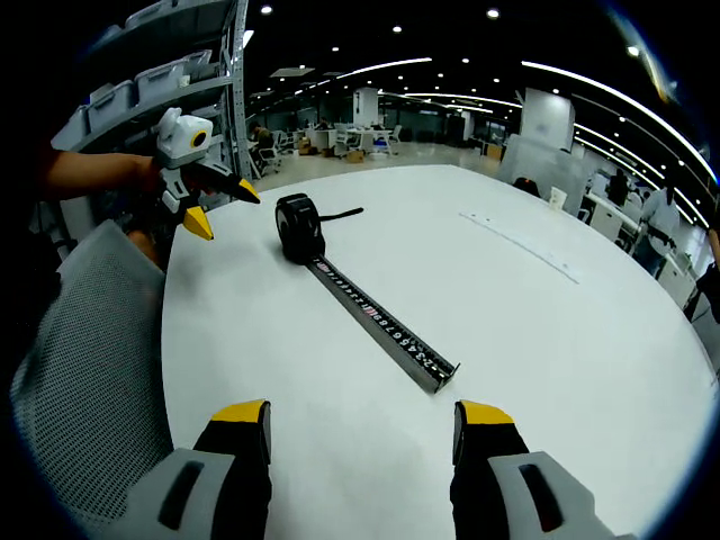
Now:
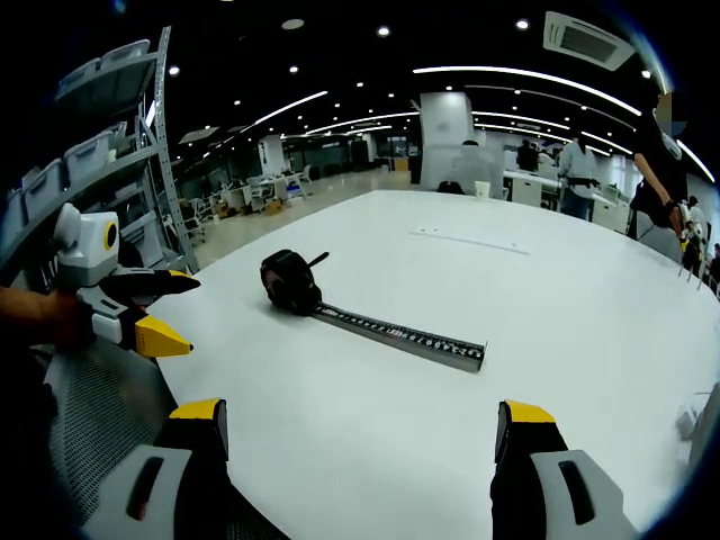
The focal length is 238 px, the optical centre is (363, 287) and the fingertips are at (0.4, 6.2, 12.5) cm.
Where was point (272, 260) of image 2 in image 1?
[284, 201]
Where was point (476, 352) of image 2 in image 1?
[441, 371]
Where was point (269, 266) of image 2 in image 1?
[281, 205]
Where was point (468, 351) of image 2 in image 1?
[433, 365]
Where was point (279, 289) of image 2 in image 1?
[284, 231]
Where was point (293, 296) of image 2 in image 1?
[293, 241]
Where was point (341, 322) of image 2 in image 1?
[329, 281]
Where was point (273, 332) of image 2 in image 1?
[266, 270]
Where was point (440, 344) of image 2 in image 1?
[408, 343]
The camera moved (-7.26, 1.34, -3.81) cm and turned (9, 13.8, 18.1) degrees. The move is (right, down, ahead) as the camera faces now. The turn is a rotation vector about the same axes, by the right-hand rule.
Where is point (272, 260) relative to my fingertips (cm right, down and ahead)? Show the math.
In image 1: (284, 201)
Lens distortion: small
With the camera's turn undone = (284, 201) rotated by (-9, -13.8, -18.1) degrees = (198, 273)
Parallax in x = 198 - 272 = -74 px
Pixels from centre = 198 - 363 = -165 px
Depth = (focal length * move right - pixels from centre * move ahead) / parallax = (238 * (-7.26) - (-165) * (-3.81)) / (-74) = (-1727.88 - 628.65) / (-74) = -2356.53 / (-74) = 31.8 cm
Right of the camera ~ -12.8 cm
Down from the camera ~ -3.9 cm
From the fingertips = (right, down, depth) - fingertips = (-12.8, -3.9, 31.8) - (0.4, 6.2, 12.5) = (-13.2, -10.1, 19.3) cm
Would the fingertips close on that exact spot? no
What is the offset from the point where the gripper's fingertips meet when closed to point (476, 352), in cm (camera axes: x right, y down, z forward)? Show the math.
In image 1: (441, 371)
Lens distortion: too large to triangulate
Depth ~ 21.9 cm
Right of the camera ~ 11.6 cm
Down from the camera ~ 6.7 cm
From the fingertips = (right, down, depth) - fingertips = (11.6, 6.7, 21.9) - (0.4, 6.2, 12.5) = (11.2, 0.5, 9.4) cm
Would the fingertips close on that exact spot? no
